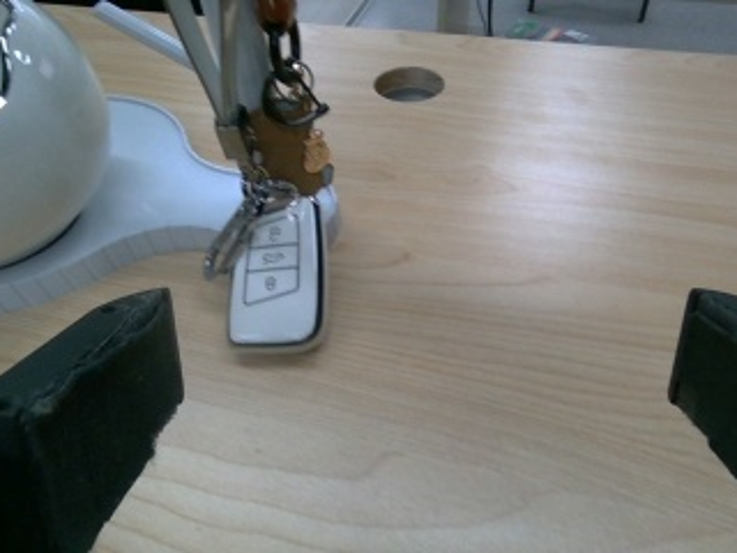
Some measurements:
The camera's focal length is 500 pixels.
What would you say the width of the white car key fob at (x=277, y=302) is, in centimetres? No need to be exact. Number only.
4
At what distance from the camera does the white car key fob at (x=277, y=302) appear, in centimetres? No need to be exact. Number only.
20
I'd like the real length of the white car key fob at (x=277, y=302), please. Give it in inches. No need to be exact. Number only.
2
